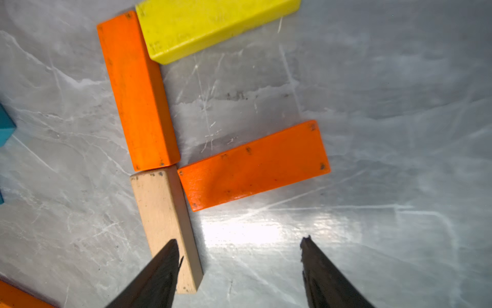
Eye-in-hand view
In image space, the end effector points at the skewed orange plank after moving up.
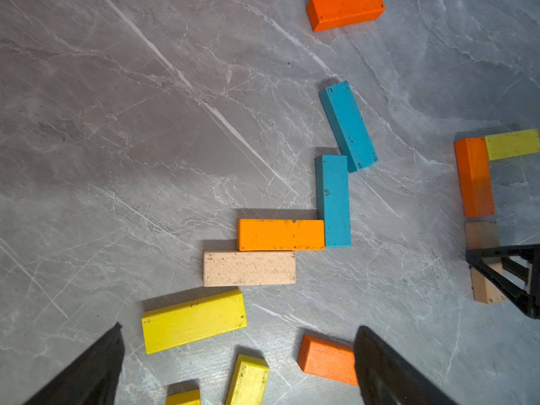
In image space, the end effector points at the yellow block at (x=512, y=144) after moving up.
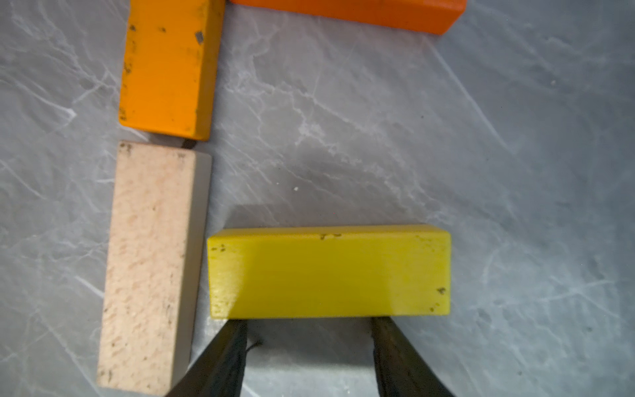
In image space, the end effector points at the yellow block at (x=329, y=272) after moving up.
